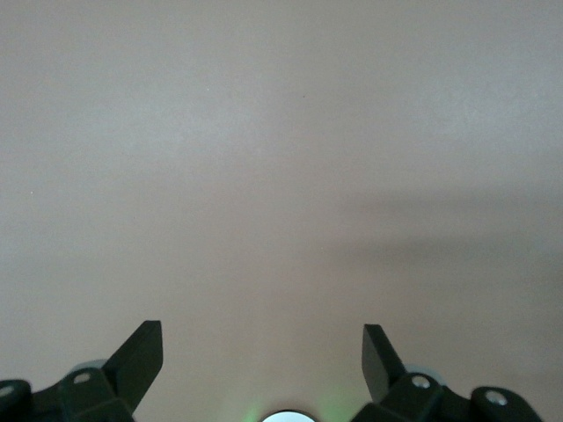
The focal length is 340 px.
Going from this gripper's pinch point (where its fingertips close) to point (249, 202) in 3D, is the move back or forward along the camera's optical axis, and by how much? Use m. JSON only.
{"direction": "forward", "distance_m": 0.458}

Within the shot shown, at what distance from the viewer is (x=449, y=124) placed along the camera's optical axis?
0.59m

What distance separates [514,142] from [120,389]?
68.3 cm

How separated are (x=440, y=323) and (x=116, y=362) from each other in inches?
25.78

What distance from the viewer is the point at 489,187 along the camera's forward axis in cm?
60.3

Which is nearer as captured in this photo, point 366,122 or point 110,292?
point 366,122

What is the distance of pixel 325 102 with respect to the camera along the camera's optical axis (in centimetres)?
59.1

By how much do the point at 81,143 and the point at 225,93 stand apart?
280 millimetres

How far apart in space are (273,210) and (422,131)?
297 mm

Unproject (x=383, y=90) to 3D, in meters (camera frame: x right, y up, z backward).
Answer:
(0.172, 0.215, -0.584)

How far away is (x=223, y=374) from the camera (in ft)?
2.22

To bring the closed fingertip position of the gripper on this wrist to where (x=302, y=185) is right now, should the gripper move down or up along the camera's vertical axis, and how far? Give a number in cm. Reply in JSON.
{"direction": "up", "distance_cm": 11.6}

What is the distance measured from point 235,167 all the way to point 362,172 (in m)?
0.23

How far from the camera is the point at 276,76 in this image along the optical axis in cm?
58.7

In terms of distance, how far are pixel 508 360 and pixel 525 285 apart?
15.2cm

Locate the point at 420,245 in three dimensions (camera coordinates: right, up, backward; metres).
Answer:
(0.249, -0.057, -0.624)

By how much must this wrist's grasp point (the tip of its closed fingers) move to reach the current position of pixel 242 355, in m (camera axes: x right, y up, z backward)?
(-0.072, -0.216, -0.506)

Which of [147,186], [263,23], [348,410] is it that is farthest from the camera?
[348,410]

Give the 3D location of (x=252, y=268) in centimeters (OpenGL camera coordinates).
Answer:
(-5.9, -10.1, -64.2)

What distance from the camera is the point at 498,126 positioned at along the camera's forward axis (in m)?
0.59

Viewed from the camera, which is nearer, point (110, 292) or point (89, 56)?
point (89, 56)

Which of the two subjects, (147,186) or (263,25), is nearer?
(263,25)

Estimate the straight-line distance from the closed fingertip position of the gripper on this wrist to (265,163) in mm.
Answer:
473

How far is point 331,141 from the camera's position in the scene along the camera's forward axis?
23.65 inches

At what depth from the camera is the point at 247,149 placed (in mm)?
608

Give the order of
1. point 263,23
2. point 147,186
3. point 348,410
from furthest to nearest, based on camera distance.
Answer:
point 348,410 > point 147,186 > point 263,23

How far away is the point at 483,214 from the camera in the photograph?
0.61m
